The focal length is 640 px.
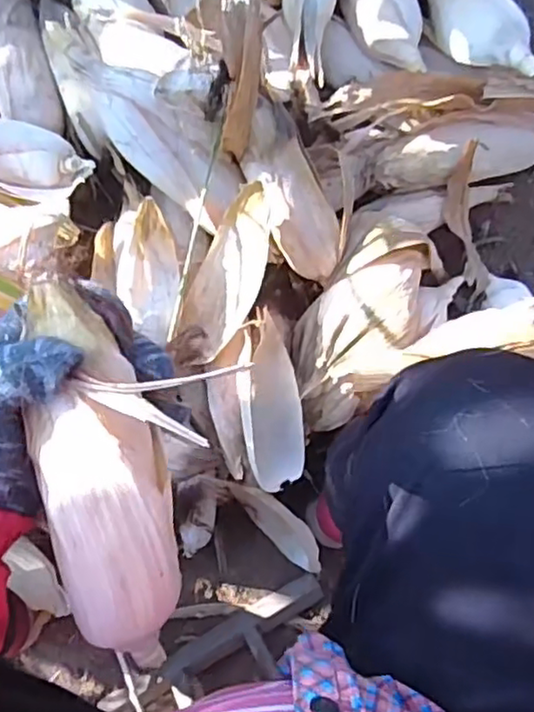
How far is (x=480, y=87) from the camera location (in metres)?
0.696

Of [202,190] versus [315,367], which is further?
[315,367]

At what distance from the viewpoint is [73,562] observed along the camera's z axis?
0.318m

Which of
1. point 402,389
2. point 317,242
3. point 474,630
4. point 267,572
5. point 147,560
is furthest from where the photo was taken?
point 267,572

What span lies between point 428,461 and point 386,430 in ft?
0.169

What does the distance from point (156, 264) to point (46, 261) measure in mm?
104

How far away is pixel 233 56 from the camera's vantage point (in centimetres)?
52.5

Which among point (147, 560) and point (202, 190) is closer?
point (147, 560)

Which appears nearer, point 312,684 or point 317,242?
point 312,684

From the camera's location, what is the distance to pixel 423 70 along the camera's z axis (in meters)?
0.699

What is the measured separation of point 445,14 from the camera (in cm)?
74.2

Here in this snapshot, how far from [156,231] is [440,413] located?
377mm

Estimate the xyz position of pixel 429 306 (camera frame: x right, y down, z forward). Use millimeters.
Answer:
(183, -55, 737)

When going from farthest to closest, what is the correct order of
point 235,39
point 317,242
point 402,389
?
point 317,242
point 235,39
point 402,389

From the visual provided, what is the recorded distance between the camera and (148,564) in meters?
0.319

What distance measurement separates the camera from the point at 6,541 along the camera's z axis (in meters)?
0.320

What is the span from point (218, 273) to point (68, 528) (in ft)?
1.335

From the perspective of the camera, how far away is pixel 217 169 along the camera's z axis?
0.631m

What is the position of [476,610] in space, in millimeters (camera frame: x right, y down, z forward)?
(116, 141, 351)

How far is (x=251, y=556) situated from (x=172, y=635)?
5.17 inches

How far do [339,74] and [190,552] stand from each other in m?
0.568

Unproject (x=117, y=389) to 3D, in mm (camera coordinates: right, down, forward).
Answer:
(-64, 14, 274)

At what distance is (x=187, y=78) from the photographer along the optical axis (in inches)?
23.71
